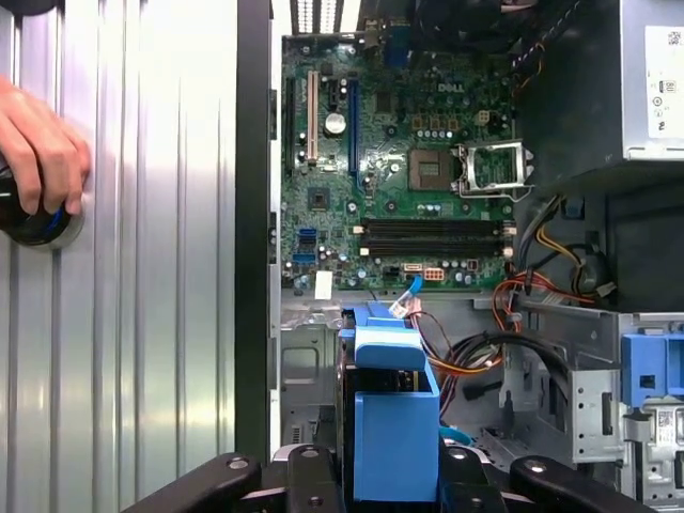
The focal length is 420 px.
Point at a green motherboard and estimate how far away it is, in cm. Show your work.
Pixel: (376, 214)
Edges: (395, 288), (398, 67)
Size in the image = √((398 - 395)² + (288 - 67)²) = 221 px
Real size ≈ 22.2 cm
Depth = focal length × real size / size in the image = 420 × 22.2 / 221 = 42.2 cm
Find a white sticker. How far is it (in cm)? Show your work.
Pixel: (664, 40)
Edges: (664, 27), (664, 137)
Size in the image = 137 - 27 = 110 px
Real size ≈ 7.7 cm
Depth = focal length × real size / size in the image = 420 × 7.7 / 110 = 29.4 cm
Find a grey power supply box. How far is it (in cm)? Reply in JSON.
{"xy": [602, 117], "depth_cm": 30.9}
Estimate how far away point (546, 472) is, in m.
0.102
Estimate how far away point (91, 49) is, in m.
0.422
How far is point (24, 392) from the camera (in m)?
0.401
